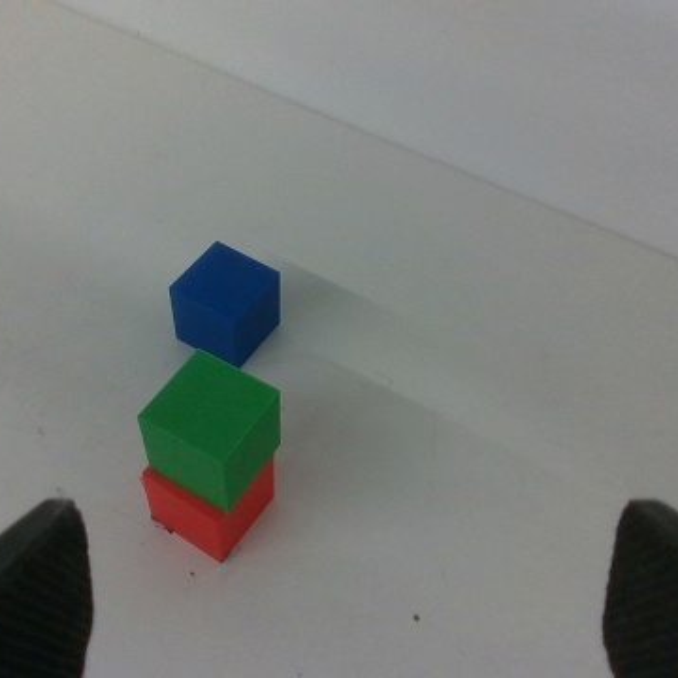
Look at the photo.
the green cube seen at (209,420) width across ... 6 cm
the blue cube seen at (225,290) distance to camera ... 53 cm
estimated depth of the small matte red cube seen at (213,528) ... 44 cm
